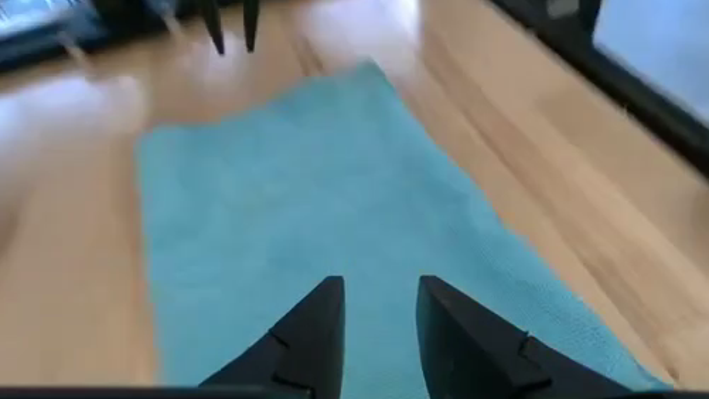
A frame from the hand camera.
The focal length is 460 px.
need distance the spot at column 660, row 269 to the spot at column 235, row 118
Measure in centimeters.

30.2

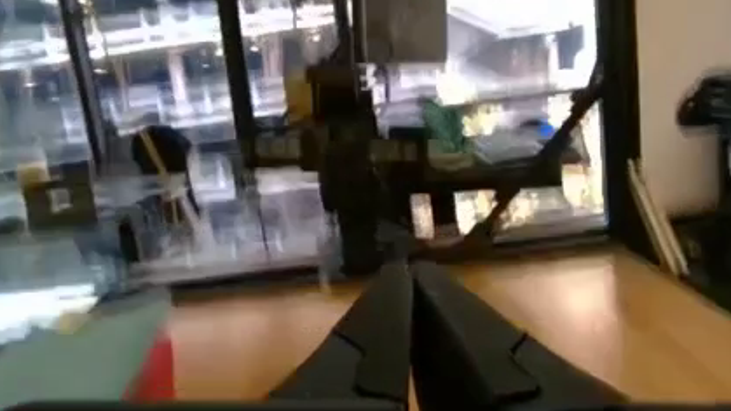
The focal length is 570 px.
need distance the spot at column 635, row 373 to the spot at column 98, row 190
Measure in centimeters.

195.5

